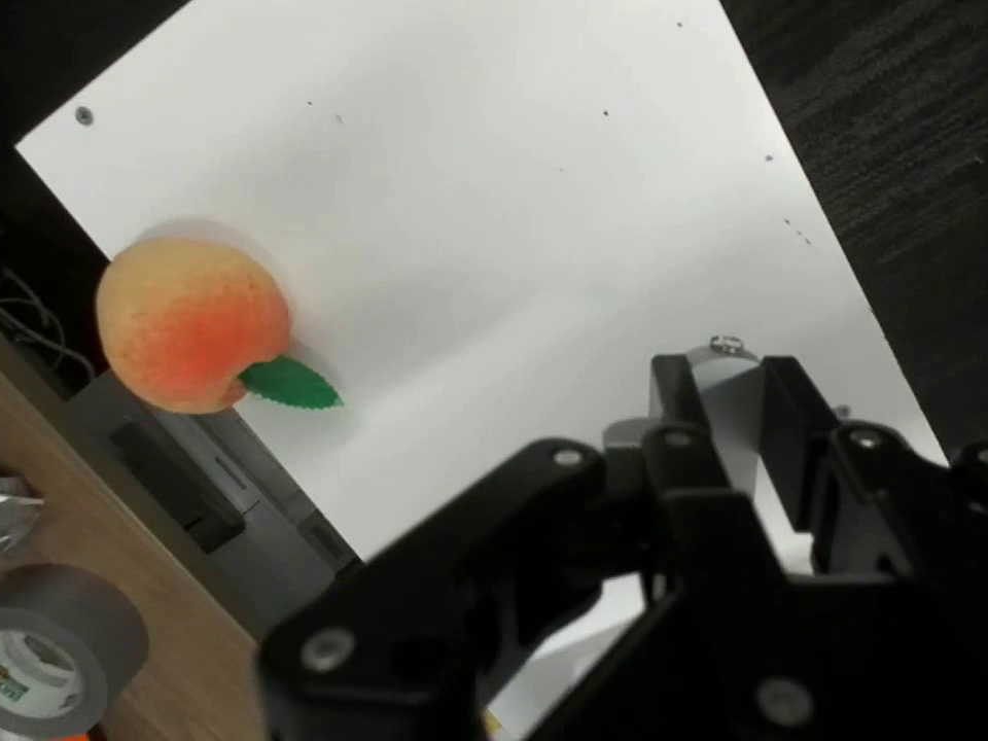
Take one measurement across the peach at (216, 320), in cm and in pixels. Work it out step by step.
Actual size ≈ 7.3 cm
Edge pixels: (213, 241), (220, 411)
Size in the image = √((220 - 213)² + (411 - 241)²) = 170 px
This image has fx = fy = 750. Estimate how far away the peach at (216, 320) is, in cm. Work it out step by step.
Distance = focal length · actual size / size in the image = 750 · 7.3 / 170 = 32.2 cm
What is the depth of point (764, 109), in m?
0.315
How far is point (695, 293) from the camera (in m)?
0.347
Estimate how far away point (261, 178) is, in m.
0.339
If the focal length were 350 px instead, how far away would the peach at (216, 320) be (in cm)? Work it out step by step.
Distance = focal length · actual size / size in the image = 350 · 7.3 / 170 = 15.0 cm
